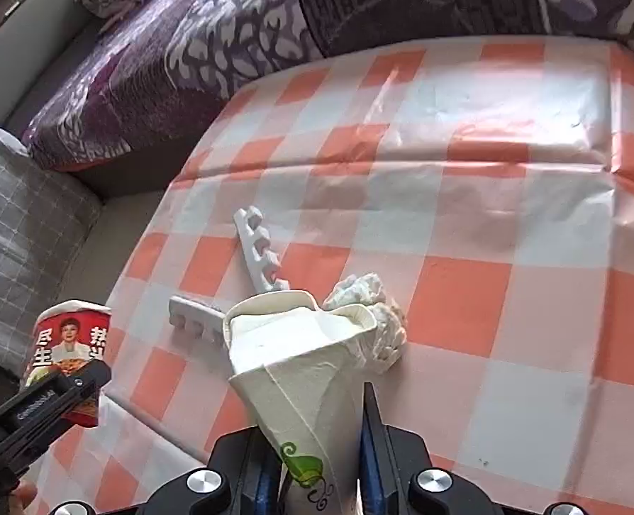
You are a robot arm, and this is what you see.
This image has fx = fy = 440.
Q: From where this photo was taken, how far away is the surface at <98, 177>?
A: approximately 1.189 metres
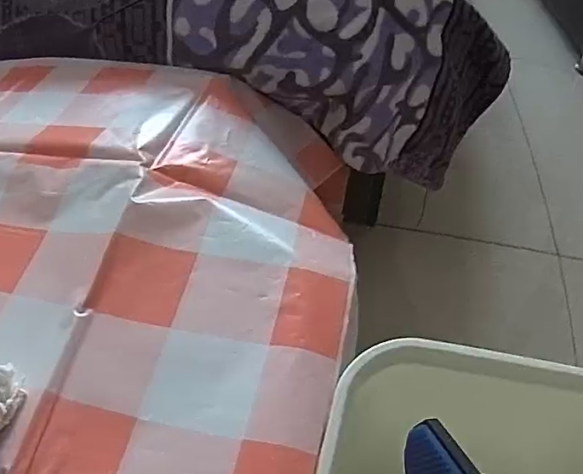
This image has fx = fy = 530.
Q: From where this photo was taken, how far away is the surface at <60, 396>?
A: approximately 0.252 metres
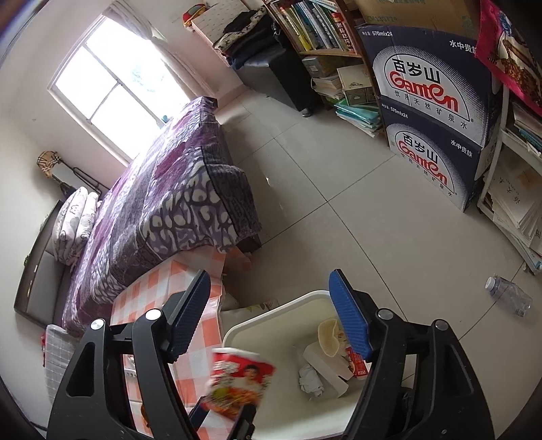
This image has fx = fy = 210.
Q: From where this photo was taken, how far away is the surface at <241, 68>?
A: approximately 1.314 metres
